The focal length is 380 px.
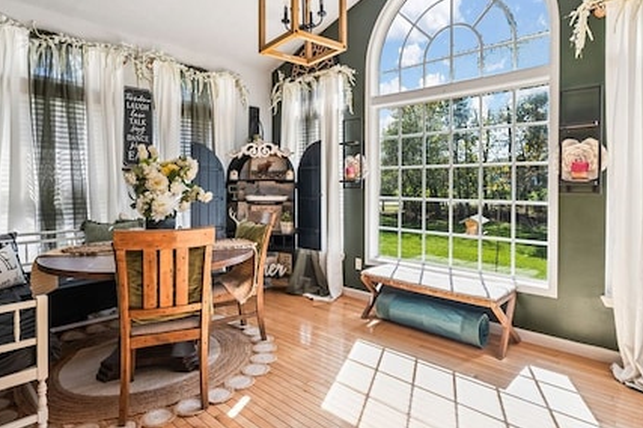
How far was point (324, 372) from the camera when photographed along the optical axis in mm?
2592

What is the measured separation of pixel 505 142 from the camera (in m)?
3.13

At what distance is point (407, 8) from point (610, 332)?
3248 millimetres

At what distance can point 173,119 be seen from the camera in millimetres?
4068

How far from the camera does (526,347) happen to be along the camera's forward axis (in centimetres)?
296

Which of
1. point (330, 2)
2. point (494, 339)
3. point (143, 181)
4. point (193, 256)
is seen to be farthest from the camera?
point (330, 2)

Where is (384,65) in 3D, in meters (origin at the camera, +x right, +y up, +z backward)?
(0.66, 1.56, -3.94)

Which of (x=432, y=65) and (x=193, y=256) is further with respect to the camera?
(x=432, y=65)

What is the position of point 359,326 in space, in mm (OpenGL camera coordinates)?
(331, -967, -3398)

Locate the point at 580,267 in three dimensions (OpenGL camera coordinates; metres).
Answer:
(1.87, -0.38, -2.76)

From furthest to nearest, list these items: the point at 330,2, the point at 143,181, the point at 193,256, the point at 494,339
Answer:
the point at 330,2, the point at 494,339, the point at 143,181, the point at 193,256

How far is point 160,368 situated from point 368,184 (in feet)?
8.18

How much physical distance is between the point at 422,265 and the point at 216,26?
126 inches

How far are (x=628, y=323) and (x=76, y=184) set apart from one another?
14.5 feet

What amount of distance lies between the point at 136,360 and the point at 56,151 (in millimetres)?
2066

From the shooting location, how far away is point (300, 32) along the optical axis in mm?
1807

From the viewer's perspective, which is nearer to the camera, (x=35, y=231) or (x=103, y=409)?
(x=103, y=409)

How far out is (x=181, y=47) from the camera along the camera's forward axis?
4159 millimetres

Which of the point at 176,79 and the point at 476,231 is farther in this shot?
the point at 176,79

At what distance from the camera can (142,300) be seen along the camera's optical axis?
204 centimetres

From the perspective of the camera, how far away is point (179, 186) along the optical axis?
2666 millimetres

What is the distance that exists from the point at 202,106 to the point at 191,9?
103 cm

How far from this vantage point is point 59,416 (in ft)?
6.92
